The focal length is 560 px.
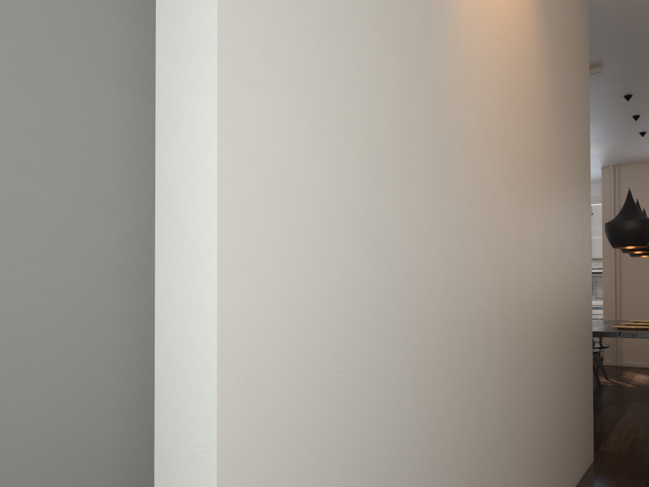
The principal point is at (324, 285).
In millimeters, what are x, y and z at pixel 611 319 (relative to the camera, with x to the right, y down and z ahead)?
(4016, 470, 7848)

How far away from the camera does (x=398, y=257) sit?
1.26m

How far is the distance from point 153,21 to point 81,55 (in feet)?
1.14

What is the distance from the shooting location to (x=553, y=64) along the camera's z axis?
2576 mm

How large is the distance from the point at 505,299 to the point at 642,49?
10.9 feet

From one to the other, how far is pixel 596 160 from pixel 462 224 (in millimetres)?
6903

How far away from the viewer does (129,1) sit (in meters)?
1.87

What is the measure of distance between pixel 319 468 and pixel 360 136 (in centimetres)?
64

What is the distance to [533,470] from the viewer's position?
2201 mm

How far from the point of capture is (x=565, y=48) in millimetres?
2804

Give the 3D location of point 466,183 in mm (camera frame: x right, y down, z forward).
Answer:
(409, -295, 1618)

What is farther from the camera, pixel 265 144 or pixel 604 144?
pixel 604 144

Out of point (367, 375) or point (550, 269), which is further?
point (550, 269)

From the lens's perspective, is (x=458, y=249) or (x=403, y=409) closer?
(x=403, y=409)

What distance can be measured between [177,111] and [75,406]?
118 centimetres

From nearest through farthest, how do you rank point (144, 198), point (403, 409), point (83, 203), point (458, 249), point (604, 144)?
point (403, 409) < point (458, 249) < point (83, 203) < point (144, 198) < point (604, 144)

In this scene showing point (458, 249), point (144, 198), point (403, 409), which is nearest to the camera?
point (403, 409)

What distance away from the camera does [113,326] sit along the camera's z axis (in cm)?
180

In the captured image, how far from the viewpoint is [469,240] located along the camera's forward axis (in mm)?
1634

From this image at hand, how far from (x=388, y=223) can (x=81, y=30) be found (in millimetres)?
1206

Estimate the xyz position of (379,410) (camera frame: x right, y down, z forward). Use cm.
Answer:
(12, 26, 118)

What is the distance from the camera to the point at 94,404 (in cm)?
174

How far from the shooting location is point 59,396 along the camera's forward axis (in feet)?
5.41
